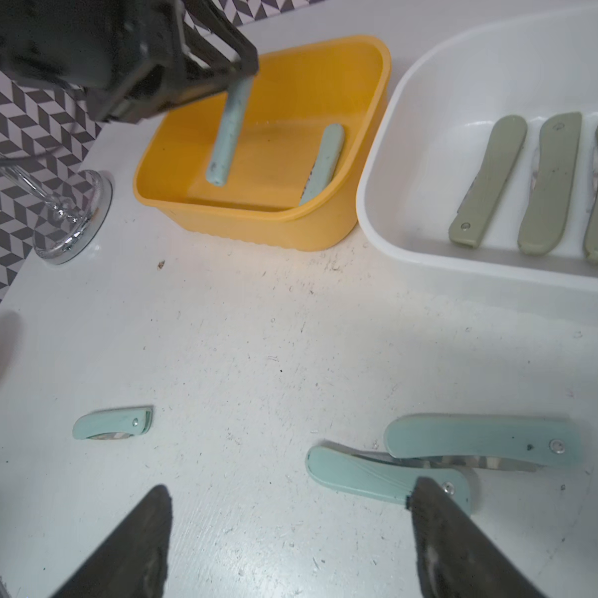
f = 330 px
Where's the grey-green knives located at x=550, y=186 relative to you, gripper frame, all three ways? Answer: 18.1 centimetres right, 5.7 centimetres up, 16.7 centimetres forward.
How far is it from the fingertips to the yellow box located at x=285, y=214? Answer: 19.1 centimetres.
In the wrist cam view, is the mint-blue knife located at x=230, y=135 up or down from where the gripper points, and by how much? Answer: 8.5 centimetres up.
Left or right of the claw is the mint-blue knife located at x=230, y=135? Answer: Left.
How much farther forward along the approach axis is the mint-blue knife located at x=230, y=135 than the fingertips? Answer: 19.7 centimetres.
